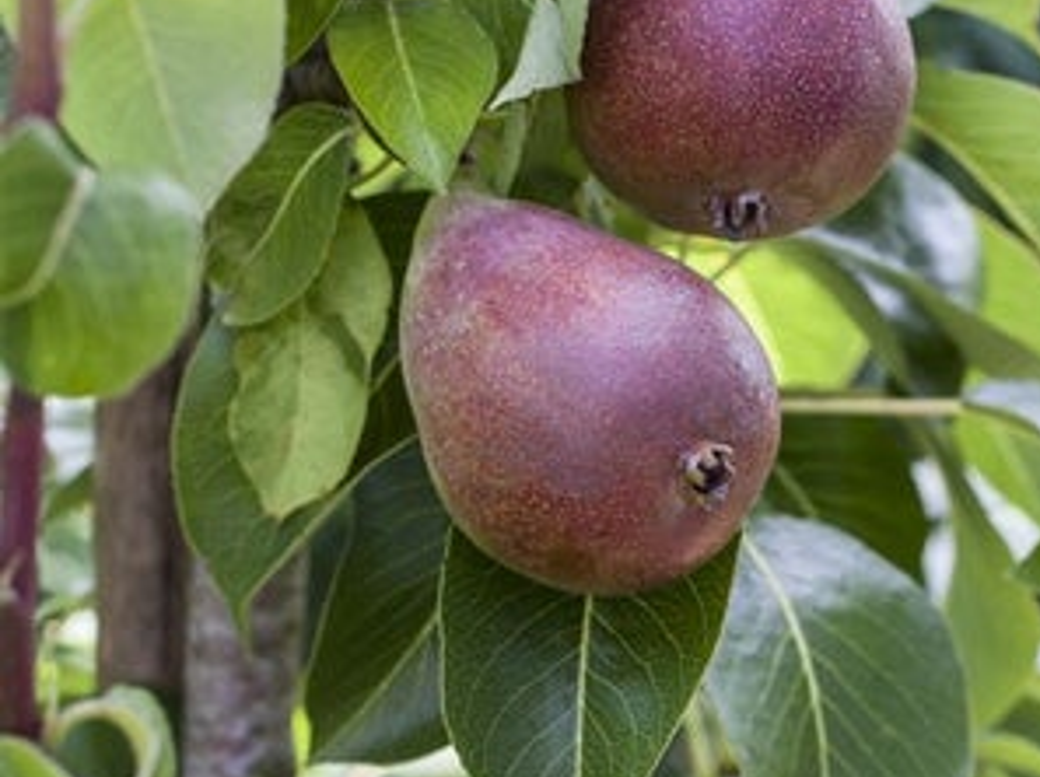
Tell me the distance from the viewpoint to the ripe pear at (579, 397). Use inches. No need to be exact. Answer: 27 inches
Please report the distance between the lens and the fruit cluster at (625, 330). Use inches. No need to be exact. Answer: 28 inches
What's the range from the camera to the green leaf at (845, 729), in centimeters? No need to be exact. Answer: 82 centimeters
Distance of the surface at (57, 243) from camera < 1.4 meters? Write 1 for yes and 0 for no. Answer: 1
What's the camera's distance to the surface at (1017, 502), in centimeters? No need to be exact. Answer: 93 centimeters
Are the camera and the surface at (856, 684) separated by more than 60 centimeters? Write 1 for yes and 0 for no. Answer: 1
